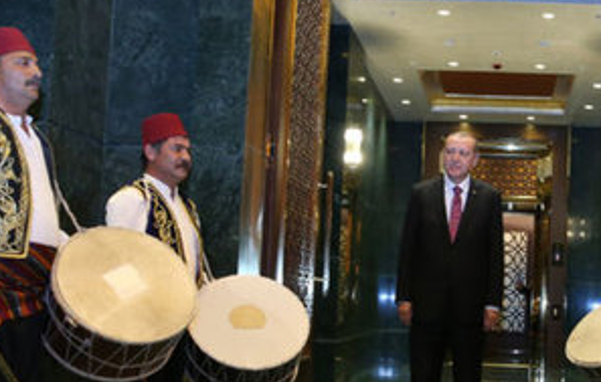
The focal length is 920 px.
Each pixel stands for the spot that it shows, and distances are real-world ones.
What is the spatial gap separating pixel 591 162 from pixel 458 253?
32.5ft

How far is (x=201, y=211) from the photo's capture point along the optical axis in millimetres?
4431

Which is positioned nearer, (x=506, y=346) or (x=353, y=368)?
(x=353, y=368)

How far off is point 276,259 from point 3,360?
2.03 meters

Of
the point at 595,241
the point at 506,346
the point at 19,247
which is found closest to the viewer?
the point at 19,247

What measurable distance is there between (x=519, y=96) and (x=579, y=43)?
3.43 meters

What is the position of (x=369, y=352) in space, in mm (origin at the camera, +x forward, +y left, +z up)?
(12039, -902, -2131)

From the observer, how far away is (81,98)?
14.3ft

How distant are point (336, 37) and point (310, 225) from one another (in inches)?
170

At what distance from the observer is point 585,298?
1279 cm

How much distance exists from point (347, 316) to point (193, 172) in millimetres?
6518

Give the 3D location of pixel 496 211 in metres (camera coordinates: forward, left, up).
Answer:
(4.51, -0.97, -0.10)

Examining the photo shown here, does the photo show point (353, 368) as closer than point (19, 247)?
No

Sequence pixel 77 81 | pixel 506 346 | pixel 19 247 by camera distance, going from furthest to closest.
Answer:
pixel 506 346 > pixel 77 81 > pixel 19 247

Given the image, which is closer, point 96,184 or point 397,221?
point 96,184

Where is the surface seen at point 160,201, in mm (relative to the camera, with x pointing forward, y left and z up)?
(3604, 520, -42)

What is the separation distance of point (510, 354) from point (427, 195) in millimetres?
10752

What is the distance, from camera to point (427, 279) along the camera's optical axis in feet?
14.6

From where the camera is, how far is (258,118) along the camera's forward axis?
15.0 ft

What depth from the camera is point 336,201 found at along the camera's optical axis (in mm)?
9748

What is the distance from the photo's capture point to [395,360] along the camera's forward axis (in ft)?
39.6

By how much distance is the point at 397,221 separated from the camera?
14.3 m

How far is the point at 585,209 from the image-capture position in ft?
44.1
